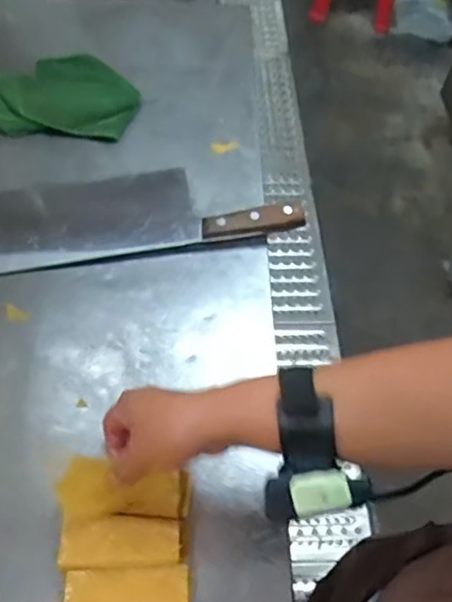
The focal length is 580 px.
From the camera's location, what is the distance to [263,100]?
2.13 meters

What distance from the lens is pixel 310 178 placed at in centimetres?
185.6

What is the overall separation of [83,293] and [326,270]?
44.14 inches

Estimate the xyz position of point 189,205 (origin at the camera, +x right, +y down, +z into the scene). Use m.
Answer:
(-0.041, -0.107, 0.656)

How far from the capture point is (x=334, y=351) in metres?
1.52

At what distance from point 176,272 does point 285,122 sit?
162.4 centimetres

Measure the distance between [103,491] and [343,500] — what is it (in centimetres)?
19.6

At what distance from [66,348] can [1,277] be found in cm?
11.2

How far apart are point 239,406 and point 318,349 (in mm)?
1135

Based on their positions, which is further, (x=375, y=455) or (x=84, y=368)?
(x=84, y=368)

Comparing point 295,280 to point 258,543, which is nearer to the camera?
point 258,543

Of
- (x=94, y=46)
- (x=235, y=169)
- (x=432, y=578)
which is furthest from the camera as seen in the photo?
(x=94, y=46)

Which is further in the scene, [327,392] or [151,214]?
[151,214]

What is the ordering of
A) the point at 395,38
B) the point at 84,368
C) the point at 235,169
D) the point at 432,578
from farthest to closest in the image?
the point at 395,38
the point at 235,169
the point at 84,368
the point at 432,578

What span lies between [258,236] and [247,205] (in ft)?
0.15

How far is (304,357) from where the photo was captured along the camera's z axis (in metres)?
1.51

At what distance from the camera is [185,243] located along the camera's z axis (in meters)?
0.64

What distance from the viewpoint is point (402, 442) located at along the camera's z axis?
0.37 meters

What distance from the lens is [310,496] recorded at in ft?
1.25

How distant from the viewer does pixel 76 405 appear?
20.85 inches

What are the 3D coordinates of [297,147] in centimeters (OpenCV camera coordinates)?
(24.0, -51.4, 194.8)

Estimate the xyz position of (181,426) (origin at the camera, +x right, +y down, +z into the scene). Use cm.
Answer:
(-3.2, 9.0, 41.4)

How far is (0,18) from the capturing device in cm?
85.8
